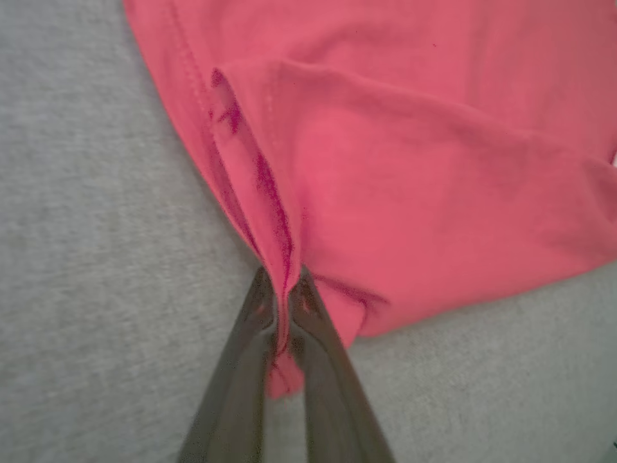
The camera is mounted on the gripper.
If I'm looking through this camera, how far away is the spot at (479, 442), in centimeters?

Somewhere near 13.4 cm.

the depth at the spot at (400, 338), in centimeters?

11.6 cm from the camera.

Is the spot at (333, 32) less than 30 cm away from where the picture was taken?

yes

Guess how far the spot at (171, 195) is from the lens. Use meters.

About 0.087 m from the camera.

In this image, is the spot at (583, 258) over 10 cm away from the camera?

yes

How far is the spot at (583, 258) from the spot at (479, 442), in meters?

Looks like 0.117 m.

